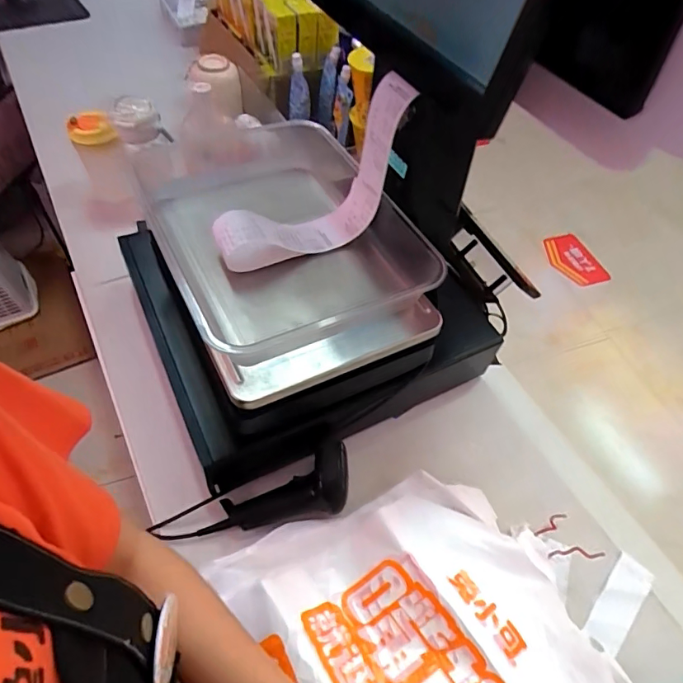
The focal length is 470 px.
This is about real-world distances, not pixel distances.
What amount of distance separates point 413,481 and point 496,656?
0.634 ft

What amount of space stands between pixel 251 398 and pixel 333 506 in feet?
0.617

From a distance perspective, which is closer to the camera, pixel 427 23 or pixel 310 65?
pixel 427 23

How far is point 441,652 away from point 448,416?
0.936 ft

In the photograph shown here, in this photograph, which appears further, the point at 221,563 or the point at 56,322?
the point at 56,322

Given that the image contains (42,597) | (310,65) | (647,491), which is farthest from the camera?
(647,491)

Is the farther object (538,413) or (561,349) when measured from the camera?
(561,349)

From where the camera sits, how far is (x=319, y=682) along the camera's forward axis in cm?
44.3

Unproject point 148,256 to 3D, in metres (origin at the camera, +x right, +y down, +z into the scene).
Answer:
(-0.287, -0.125, 0.703)

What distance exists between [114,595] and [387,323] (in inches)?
14.50

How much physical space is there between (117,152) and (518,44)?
69.7 cm

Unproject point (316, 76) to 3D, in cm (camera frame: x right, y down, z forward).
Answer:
(-5.0, -52.9, 94.6)

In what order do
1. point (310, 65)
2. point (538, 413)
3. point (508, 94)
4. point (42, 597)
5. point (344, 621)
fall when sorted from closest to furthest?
point (42, 597), point (508, 94), point (344, 621), point (538, 413), point (310, 65)

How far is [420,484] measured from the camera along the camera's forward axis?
585 mm

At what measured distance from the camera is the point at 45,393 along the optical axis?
1.049 ft

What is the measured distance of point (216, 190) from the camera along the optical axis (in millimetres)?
620

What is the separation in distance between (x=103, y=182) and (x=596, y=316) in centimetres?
154.5

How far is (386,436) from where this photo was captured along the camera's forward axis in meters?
0.641

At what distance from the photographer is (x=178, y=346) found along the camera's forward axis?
0.613 metres

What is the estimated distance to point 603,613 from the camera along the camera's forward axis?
21.23 inches

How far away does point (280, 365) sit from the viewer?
48.9 centimetres

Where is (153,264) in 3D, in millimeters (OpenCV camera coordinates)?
(-279, -114, 701)

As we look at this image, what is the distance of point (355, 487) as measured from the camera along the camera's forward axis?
23.37 inches
